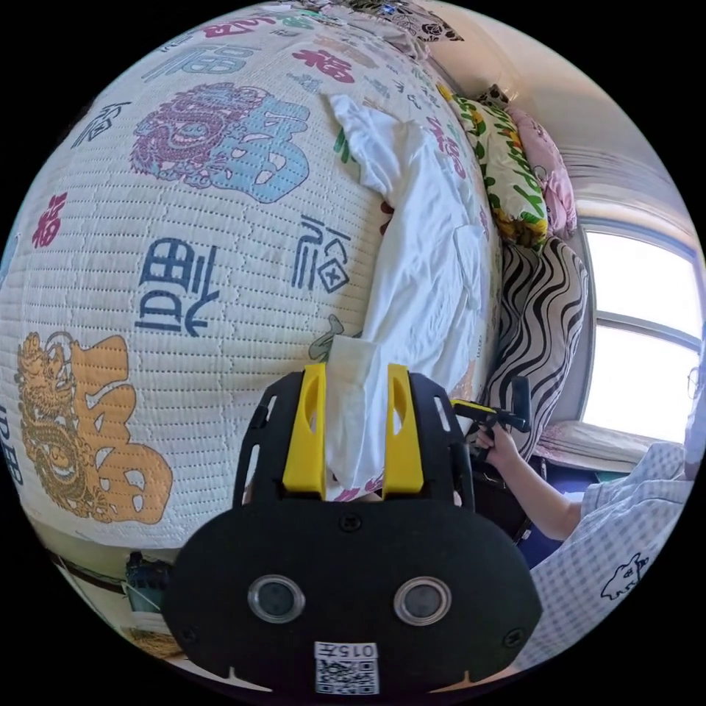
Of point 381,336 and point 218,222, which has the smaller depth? point 218,222
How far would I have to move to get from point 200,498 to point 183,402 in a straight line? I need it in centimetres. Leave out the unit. 9.7
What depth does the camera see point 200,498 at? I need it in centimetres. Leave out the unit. 13.3
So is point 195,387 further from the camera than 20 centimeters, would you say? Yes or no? No.
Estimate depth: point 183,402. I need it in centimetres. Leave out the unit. 12.3
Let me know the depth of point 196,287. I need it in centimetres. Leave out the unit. 11.6
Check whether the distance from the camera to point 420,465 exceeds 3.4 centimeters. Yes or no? Yes.
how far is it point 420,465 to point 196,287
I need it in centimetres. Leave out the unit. 17.3
